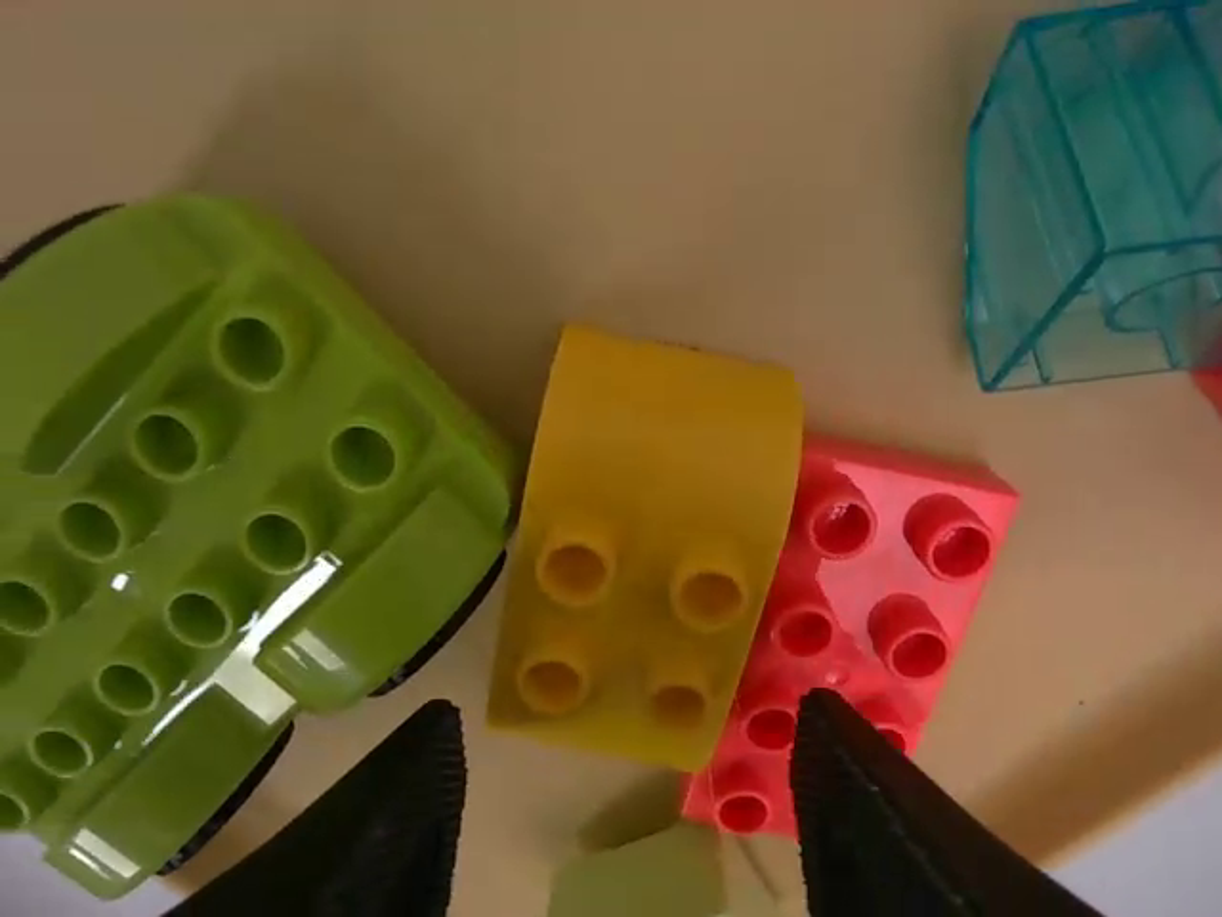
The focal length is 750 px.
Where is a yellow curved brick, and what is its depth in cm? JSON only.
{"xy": [650, 526], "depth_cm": 9.3}
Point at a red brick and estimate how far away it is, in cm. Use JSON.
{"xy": [869, 595], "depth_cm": 10.4}
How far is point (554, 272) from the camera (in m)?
0.10
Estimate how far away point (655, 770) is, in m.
0.13
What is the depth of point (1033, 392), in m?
0.10
